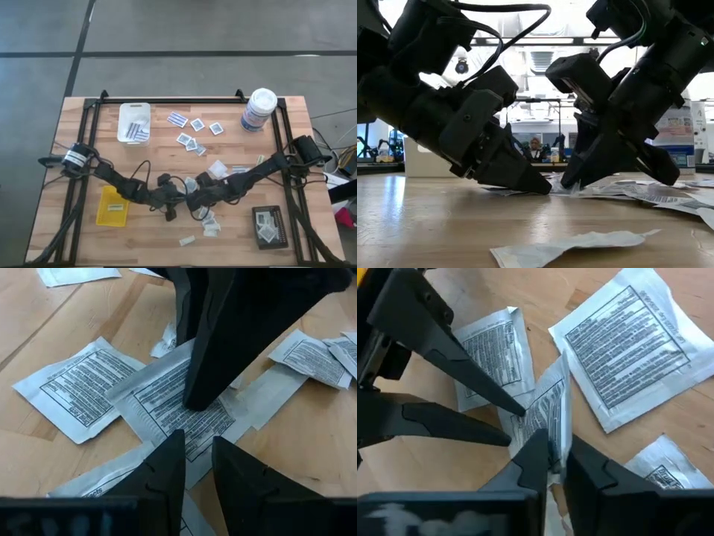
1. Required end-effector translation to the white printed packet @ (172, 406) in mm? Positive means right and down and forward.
(-11, -14, +15)
